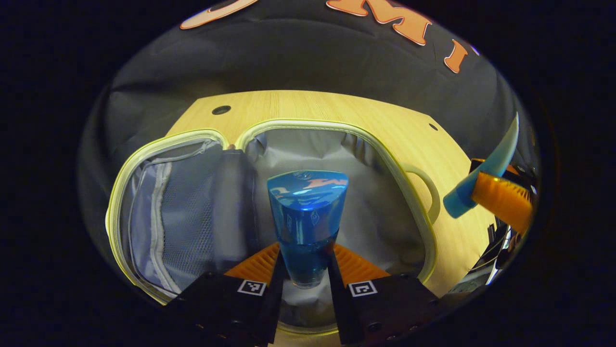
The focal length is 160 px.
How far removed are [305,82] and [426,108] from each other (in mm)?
606

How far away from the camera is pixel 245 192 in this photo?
15.3cm

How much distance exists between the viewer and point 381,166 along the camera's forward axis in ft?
0.734

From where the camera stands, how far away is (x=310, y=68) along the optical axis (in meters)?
0.353

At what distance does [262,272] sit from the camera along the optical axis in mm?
86

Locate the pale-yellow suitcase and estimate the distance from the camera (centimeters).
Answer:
(423,227), 14.0 centimeters

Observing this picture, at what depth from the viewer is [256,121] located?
32.2cm

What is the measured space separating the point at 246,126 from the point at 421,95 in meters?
0.709

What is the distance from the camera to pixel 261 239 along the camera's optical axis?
0.163 m

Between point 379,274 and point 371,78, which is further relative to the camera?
point 371,78

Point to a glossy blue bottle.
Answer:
(305, 216)

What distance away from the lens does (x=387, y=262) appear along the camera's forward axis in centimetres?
15.9

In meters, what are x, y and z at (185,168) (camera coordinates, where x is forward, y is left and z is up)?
(0.183, 0.190, 0.013)

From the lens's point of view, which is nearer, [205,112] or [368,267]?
[368,267]

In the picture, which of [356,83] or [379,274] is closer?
[379,274]

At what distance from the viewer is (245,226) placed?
0.132 m

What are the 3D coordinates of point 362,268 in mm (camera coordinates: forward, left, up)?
(91, -41, -78)

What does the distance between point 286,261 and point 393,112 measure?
620 millimetres

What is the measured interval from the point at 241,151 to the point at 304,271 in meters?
0.159

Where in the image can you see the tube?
[486,169]
